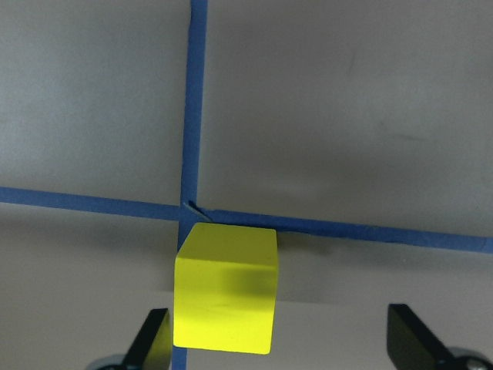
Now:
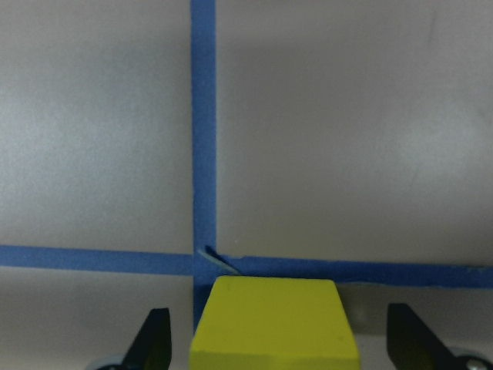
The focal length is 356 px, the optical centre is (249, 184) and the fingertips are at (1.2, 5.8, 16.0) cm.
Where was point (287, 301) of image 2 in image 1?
[243, 240]
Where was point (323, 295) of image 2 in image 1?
[265, 236]
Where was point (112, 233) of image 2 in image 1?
[122, 187]
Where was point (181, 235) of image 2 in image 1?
[172, 192]
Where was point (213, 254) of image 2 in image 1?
[194, 207]
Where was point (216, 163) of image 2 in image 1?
[200, 144]
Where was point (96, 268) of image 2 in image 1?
[109, 212]
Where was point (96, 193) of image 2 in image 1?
[111, 157]
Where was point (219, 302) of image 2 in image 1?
[196, 236]
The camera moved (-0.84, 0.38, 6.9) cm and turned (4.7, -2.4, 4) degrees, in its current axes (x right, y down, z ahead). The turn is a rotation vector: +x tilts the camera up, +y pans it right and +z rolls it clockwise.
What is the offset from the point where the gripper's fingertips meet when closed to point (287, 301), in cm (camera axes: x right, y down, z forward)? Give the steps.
Same point in image 1: (243, 240)
Lens distortion: small
Corrected for the turn = (243, 240) rotated by (-4.7, 2.4, -4) degrees = (263, 270)
Disparity in y = 270 − 301 = -31 px
Pixels from centre = 270 − 184 = 86 px
Depth = (focal length × move down − pixels from centre × move ahead) ÷ disparity = (356 × 0.38 − 86 × 6.9) ÷ (-31) = (135.28 − 593.4) ÷ (-31) = -458.12 ÷ (-31) = 14.8 cm
Right of the camera = (x − centre x) × depth ÷ focal length = (287 − 249) × 14.8 ÷ 356 = 1.6 cm
Down from the camera = (y − centre y) × depth ÷ focal length = (301 − 184) × 14.8 ÷ 356 = 4.9 cm
From the fingertips = (right, down, depth) − fingertips = (1.6, 4.9, 14.8) − (1.2, 5.8, 16.0) = (0.4, -0.9, -1.2) cm
Between the fingers? maybe
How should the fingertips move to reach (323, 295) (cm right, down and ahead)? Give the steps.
Same point in image 1: (265, 236)
Lens distortion: small
Corrected for the turn = (265, 236) rotated by (-4.7, 2.4, -4) degrees = (285, 265)
Disparity in x = 285 − 323 = -38 px
Pixels from centre = 285 − 249 = 36 px
Depth = (focal length × move right − pixels from centre × move ahead) ÷ disparity = (356 × (-0.84) − 36 × 6.9) ÷ (-38) = (-299.04 − 248.4) ÷ (-38) = -547.44 ÷ (-38) = 14.4 cm
Right of the camera = (x − centre x) × depth ÷ focal length = (323 − 249) × 14.4 ÷ 356 = 3.0 cm
Down from the camera = (y − centre y) × depth ÷ focal length = (295 − 184) × 14.4 ÷ 356 = 4.5 cm
From the fingertips = (right, down, depth) − fingertips = (3.0, 4.5, 14.4) − (1.2, 5.8, 16.0) = (1.8, -1.3, -1.6) cm
Between the fingers? maybe
